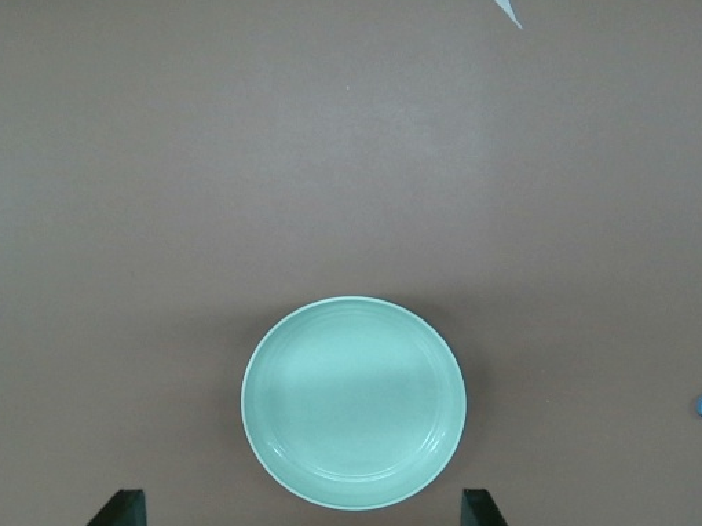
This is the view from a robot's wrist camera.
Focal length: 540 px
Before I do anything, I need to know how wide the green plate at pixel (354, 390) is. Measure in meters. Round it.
Roughly 0.19 meters.
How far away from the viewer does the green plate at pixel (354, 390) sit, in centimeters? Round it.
I'd estimate 49 centimeters.
